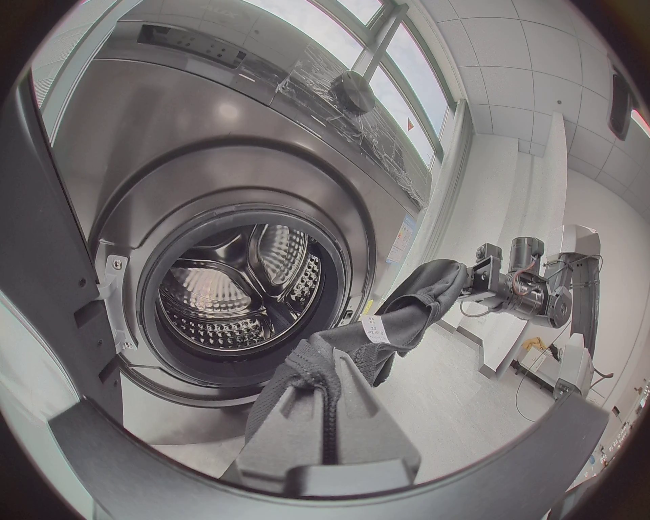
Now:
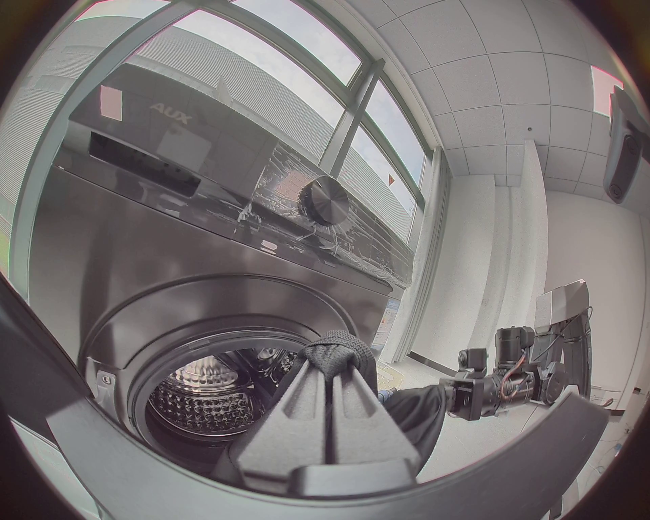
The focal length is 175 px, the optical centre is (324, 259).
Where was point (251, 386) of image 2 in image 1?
[263, 312]
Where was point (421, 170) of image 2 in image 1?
[442, 121]
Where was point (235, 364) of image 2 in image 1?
[249, 286]
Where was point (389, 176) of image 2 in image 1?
[408, 121]
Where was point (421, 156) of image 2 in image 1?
[444, 106]
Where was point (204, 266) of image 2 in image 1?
[240, 128]
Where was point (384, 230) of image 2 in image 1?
[406, 141]
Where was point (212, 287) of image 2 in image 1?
[243, 152]
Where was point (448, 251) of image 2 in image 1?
[462, 208]
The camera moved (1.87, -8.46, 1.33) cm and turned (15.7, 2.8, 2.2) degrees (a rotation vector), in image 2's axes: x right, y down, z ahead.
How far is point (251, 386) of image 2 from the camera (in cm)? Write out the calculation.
Same point in image 1: (263, 312)
Lens distortion: too large to triangulate
Depth ≈ 47.5 cm
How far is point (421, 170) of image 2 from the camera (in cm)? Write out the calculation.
Same point in image 1: (442, 121)
Lens distortion: too large to triangulate
Depth ≈ 203.7 cm
